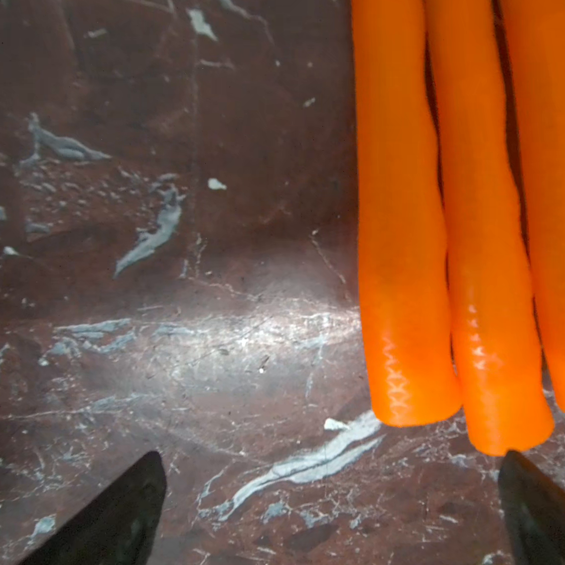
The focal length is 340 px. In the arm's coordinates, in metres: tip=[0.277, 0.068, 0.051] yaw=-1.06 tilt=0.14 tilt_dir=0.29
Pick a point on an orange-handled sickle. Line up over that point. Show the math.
Orange-handled sickle: at (403, 290)
Spot straight below the gripper: (330, 376)
Gap right in the image ≈ 0.021 m
Gap up in the image ≈ 0.042 m
Image right, in the arm's axes = (cos(yaw), sin(yaw)) = (cos(-1.06), sin(-1.06)) = (0.489, -0.872)
Image up, in the arm's axes = (-sin(yaw), cos(yaw)) = (0.872, 0.489)
Move = gap right * image right + gap up * image up = 0.021 * (0.489, -0.872) + 0.042 * (0.872, 0.489) = (0.047, 0.002) m
Target = tip + move = (0.277, 0.068) + (0.047, 0.002) = (0.324, 0.070) m
Distance to move = sqrt(0.047^2 + 0.002^2) = 0.047 m
Already lined up (within 0.02 m)? 0.047 >= 0.02, so no
